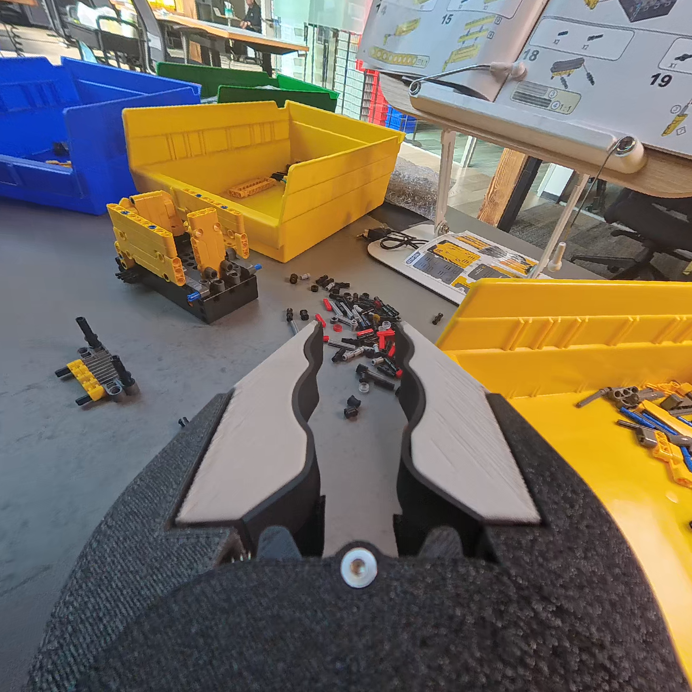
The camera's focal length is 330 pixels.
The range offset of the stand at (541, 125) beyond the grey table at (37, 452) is 6 cm.
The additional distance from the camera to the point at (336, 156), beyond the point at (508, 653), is 31 cm.
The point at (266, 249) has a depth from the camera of 37 cm.
